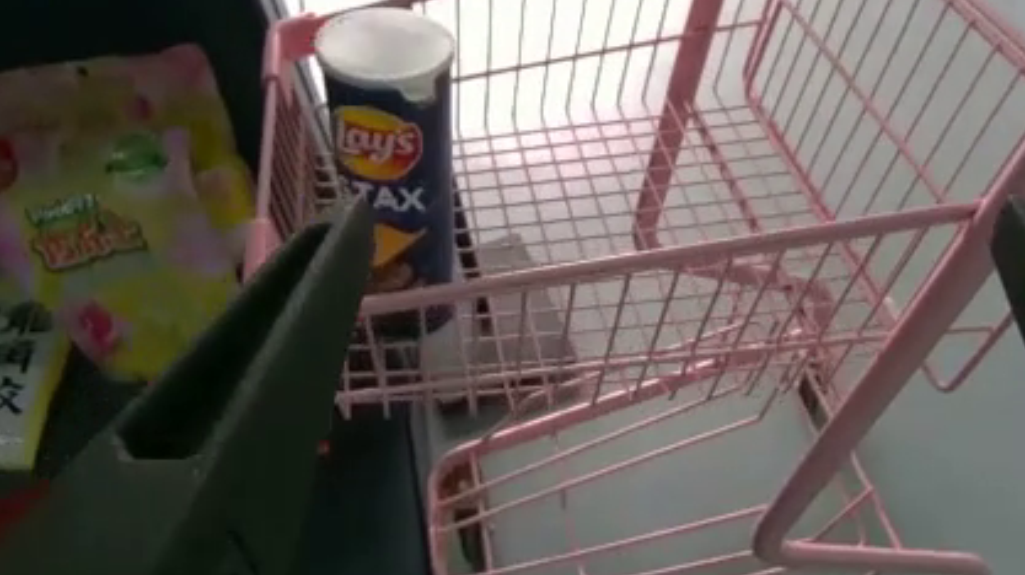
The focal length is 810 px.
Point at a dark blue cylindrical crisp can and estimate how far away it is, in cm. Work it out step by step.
Location: (382, 47)
Edge pixels: (335, 157), (452, 137)
Span in pixels = sqrt((452 - 335)^2 + (157 - 137)^2) = 119 px
True span: about 6.2 cm
Depth = focal length * true span / span in pixels = 810 * 6.2 / 119 = 42.2 cm
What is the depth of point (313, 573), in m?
0.907
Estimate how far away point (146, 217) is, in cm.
55.4
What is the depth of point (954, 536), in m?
1.087
